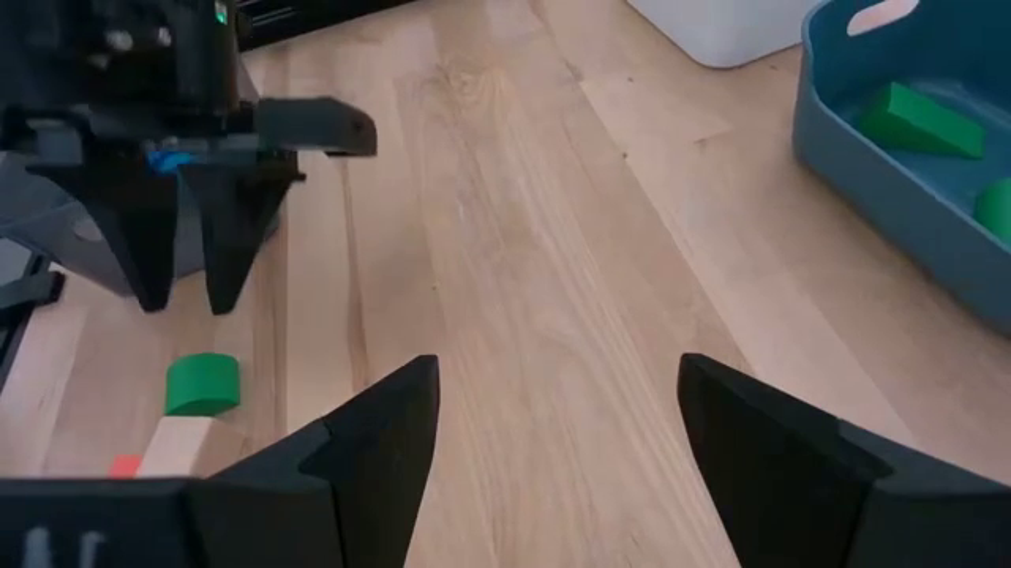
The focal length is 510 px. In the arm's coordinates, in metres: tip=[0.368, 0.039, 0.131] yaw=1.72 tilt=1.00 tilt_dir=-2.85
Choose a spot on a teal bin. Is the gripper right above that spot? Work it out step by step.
Teal bin: at (939, 52)
Where the gripper would land: (601, 513)
Gap right in the image ≈ 0.226 m
Gap up in the image ≈ 0.244 m
Image right, in the arm's axes = (cos(yaw), sin(yaw)) = (cos(1.72), sin(1.72)) = (-0.149, 0.989)
Image up, in the arm's axes = (-sin(yaw), cos(yaw)) = (-0.989, -0.149)
Move = gap right × image right + gap up × image up = 0.226 × (-0.149, 0.989) + 0.244 × (-0.989, -0.149) = (-0.275, 0.187) m
Target = tip + move = (0.368, 0.039) + (-0.275, 0.187) = (0.093, 0.226) m
Distance to move = √((-0.275)² + 0.187²) = 0.333 m
Lined up (within 0.02 m)? 0.333 ≥ 0.02, so no
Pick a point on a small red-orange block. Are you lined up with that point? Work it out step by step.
Small red-orange block: at (124, 464)
Where the gripper would land: (601, 513)
Gap right in the image ≈ -0.232 m
Gap up in the image ≈ 0.025 m
Image right, in the arm's axes = (cos(yaw), sin(yaw)) = (cos(1.72), sin(1.72)) = (-0.149, 0.989)
Image up, in the arm's axes = (-sin(yaw), cos(yaw)) = (-0.989, -0.149)
Move = gap right × image right + gap up × image up = -0.232 × (-0.149, 0.989) + 0.025 × (-0.989, -0.149) = (0.010, -0.233) m
Target = tip + move = (0.368, 0.039) + (0.010, -0.233) = (0.378, -0.194) m
Distance to move = √(0.010² + (-0.233)²) = 0.233 m
Lined up (within 0.02 m)? 0.233 ≥ 0.02, so no
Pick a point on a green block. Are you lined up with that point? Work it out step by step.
Green block: at (907, 123)
Where the gripper would land: (601, 513)
Gap right in the image ≈ 0.192 m
Gap up in the image ≈ 0.195 m
Image right, in the arm's axes = (cos(yaw), sin(yaw)) = (cos(1.72), sin(1.72)) = (-0.149, 0.989)
Image up, in the arm's axes = (-sin(yaw), cos(yaw)) = (-0.989, -0.149)
Move = gap right × image right + gap up × image up = 0.192 × (-0.149, 0.989) + 0.195 × (-0.989, -0.149) = (-0.221, 0.161) m
Target = tip + move = (0.368, 0.039) + (-0.221, 0.161) = (0.147, 0.200) m
Distance to move = √((-0.221)² + 0.161²) = 0.273 m
Lined up (within 0.02 m)? 0.273 ≥ 0.02, so no
